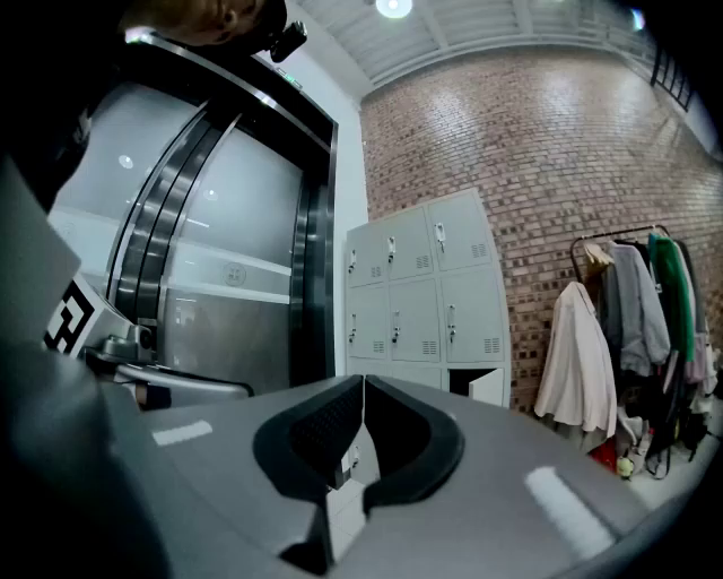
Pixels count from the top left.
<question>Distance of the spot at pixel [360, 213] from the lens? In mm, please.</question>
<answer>approximately 1595 mm</answer>
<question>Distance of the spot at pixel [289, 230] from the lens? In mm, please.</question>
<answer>approximately 1145 mm</answer>
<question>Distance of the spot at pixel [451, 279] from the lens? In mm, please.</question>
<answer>approximately 803 mm</answer>
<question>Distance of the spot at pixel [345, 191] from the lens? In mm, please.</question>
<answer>approximately 1418 mm</answer>
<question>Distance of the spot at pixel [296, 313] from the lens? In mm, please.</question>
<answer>approximately 1078 mm</answer>
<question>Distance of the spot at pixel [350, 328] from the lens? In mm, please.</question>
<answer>approximately 1081 mm</answer>
